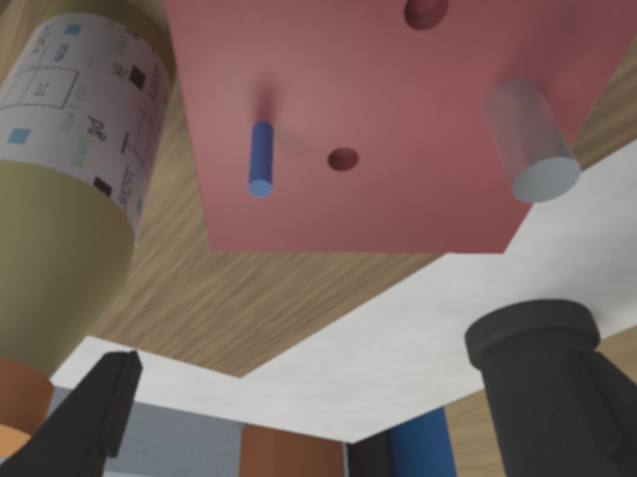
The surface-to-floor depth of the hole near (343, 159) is 0.006m.
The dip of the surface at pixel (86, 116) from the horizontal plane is 90 degrees.
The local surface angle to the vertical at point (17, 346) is 23 degrees.
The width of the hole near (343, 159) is 0.009m.
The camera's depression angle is 39 degrees.
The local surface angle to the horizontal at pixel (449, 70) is 0 degrees.
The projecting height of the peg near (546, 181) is 0.028m.
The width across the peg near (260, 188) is 0.006m.
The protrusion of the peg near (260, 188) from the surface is 0.021m.
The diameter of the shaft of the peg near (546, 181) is 0.013m.
